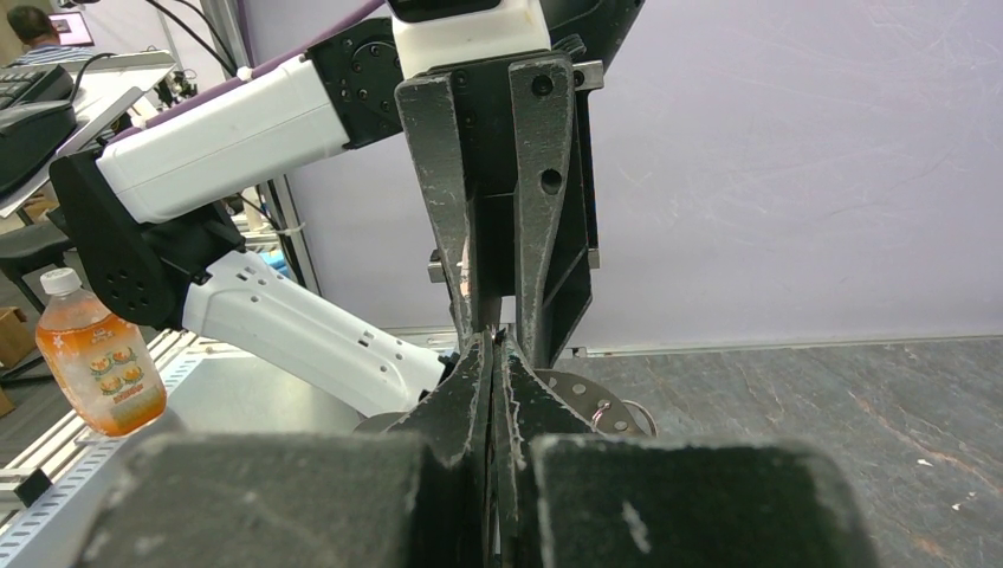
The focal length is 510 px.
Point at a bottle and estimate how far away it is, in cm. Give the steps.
Pixel: (92, 346)
Endpoints: (52, 271), (137, 427)
Size in the image = √((137 - 52)² + (427 - 271)²) = 178 px
Real size ≈ 19.6 cm
Distance = focal length · real size / size in the image = 510 · 19.6 / 178 = 56.2 cm
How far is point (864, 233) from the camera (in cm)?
64.3
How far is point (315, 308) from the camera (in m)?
0.40
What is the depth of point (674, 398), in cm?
57.6
